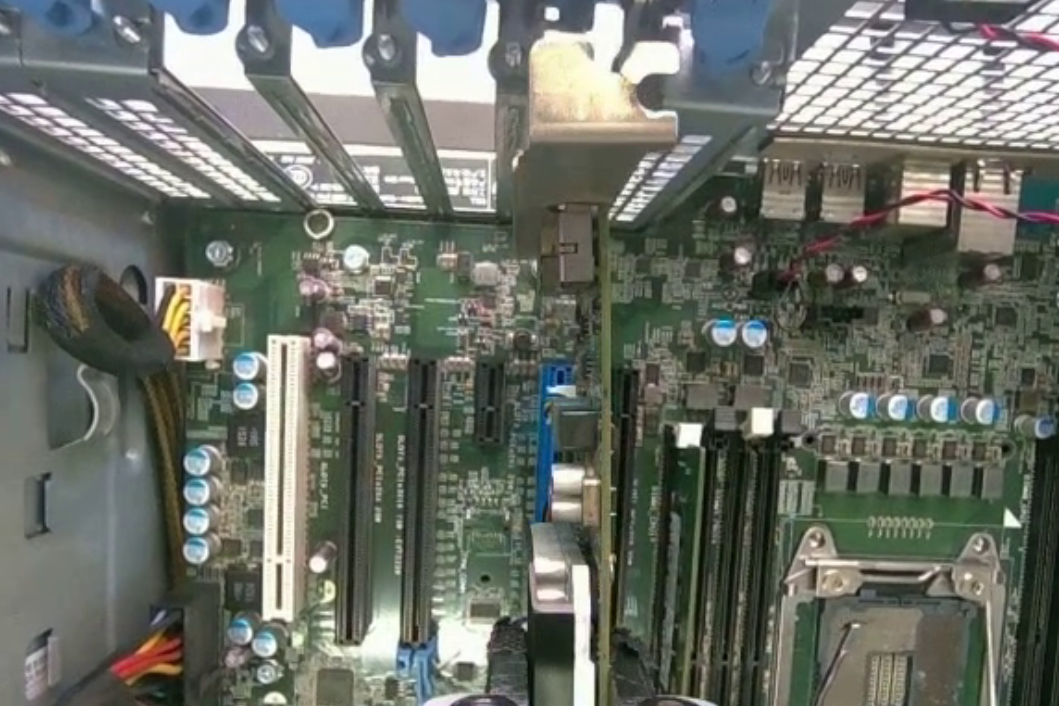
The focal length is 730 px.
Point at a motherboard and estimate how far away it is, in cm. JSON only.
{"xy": [834, 416], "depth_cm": 23.5}
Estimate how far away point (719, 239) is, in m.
0.229
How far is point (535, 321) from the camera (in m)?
0.230
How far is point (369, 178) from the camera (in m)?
0.186
